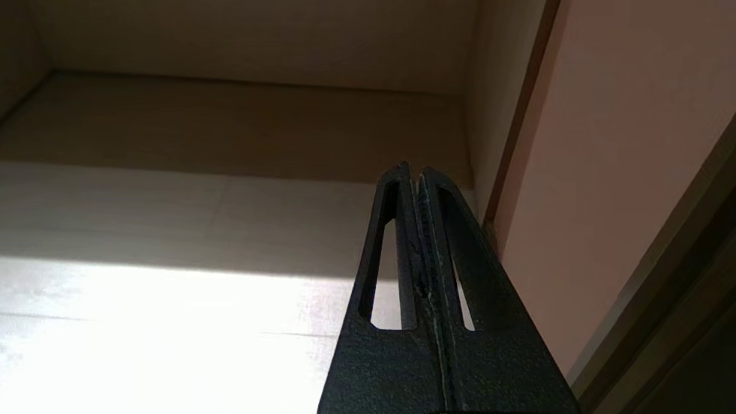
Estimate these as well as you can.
Is pixel (340, 30) more distant from the camera than 1000 millimeters?
=> Yes.
From where this photo was taken, how far away is the pink wall near (632, 115)? Use mm. Number only.
=> 418
Compute the norm of the vector from the pink wall near (632, 115) to pixel (111, 58). Use mm. Number only.
=> 1348
